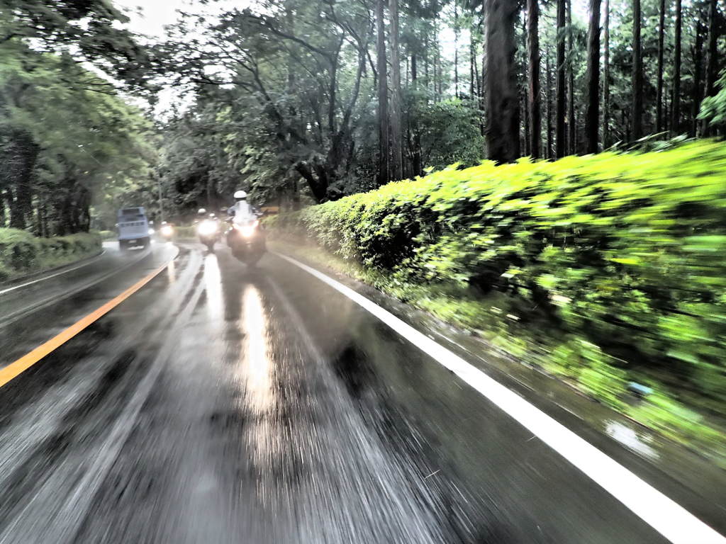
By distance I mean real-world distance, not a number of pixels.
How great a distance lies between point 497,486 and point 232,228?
13.6 meters

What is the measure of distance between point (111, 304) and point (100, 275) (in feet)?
24.6

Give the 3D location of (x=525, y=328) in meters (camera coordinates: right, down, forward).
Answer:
(1.44, 0.50, 4.69)

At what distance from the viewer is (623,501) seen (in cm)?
227

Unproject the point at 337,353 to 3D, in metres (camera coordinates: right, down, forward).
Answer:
(-0.25, 0.77, 5.03)

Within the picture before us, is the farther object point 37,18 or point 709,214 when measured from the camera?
point 37,18

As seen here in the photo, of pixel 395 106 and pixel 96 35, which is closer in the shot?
pixel 96 35

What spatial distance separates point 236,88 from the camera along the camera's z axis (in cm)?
2320

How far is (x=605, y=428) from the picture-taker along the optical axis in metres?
3.02

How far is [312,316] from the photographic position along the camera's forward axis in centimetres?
695

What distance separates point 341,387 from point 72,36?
46.7 ft

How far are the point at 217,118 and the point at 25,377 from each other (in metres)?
21.7

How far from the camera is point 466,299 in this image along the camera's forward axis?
234 inches

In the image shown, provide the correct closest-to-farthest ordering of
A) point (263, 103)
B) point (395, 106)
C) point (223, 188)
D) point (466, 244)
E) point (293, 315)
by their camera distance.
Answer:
point (466, 244)
point (293, 315)
point (395, 106)
point (263, 103)
point (223, 188)

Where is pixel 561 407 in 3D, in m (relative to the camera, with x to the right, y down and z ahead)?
(1.26, 0.86, 3.35)

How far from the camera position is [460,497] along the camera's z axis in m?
2.35

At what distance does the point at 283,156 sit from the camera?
22.8 meters

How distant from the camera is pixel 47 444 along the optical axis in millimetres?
3064

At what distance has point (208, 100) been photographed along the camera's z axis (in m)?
22.5

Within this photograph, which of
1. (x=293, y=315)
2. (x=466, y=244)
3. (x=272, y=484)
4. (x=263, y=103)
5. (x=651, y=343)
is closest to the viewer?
(x=272, y=484)

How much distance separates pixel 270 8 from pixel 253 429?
69.8ft

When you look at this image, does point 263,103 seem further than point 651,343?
Yes

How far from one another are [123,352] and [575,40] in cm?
1794
